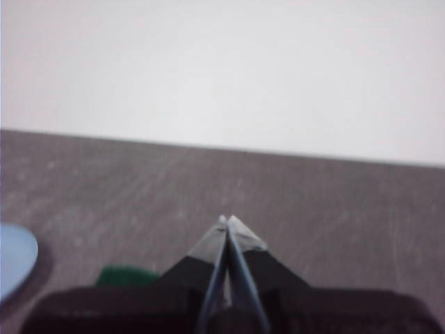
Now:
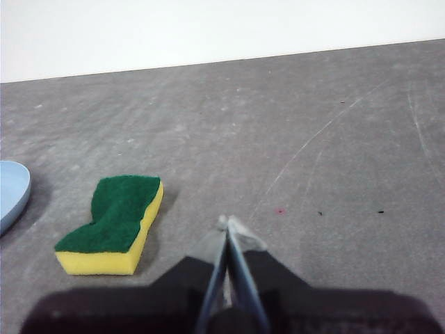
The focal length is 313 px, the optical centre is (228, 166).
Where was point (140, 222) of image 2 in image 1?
hidden
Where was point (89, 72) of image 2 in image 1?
[104, 137]
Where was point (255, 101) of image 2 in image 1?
[253, 198]
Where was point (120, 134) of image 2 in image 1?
[125, 211]
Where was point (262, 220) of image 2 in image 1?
out of view
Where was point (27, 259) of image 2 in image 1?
out of view
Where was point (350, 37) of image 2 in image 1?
[343, 149]
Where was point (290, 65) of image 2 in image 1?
[288, 165]
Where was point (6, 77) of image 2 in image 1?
[24, 128]
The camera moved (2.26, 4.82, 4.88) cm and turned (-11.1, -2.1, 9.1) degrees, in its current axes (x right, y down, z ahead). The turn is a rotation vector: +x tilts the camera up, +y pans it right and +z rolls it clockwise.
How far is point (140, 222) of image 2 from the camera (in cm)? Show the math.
In image 1: hidden, so can't triangulate
Depth by eye ≈ 29.1 cm
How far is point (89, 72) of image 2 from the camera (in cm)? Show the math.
In image 1: (104, 137)
Lens distortion: small
Corrected for the turn = (104, 137) rotated by (11.1, 2.1, -9.1) degrees = (106, 95)
Disparity in y = 95 - 72 = 23 px
Pixels from centre = 95 - 166 = -71 px
Depth = (focal length · move down - pixels from centre · move ahead) / disparity = (313 · 4.82 - (-71) · 4.88) / 23 = (1508.66 - (-346.48)) / 23 = 1855.14 / 23 = 80.7 cm
